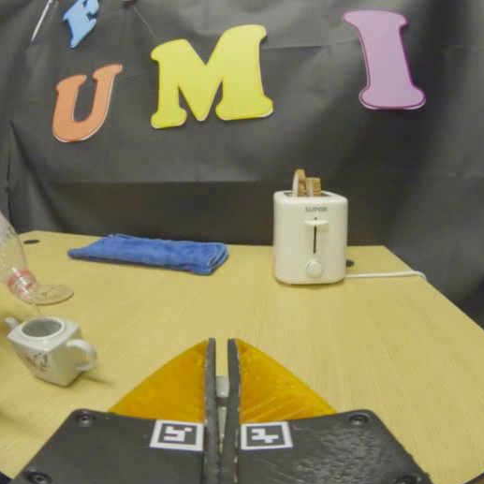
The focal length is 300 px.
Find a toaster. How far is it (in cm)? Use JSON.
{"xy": [310, 237], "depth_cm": 46.7}
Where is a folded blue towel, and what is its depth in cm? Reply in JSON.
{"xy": [149, 251], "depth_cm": 63.8}
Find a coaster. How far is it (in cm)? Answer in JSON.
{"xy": [51, 294], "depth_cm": 41.8}
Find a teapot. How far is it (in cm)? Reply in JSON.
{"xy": [51, 344], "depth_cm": 19.7}
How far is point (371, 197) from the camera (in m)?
0.640
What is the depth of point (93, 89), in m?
0.891
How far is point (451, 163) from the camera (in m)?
0.532
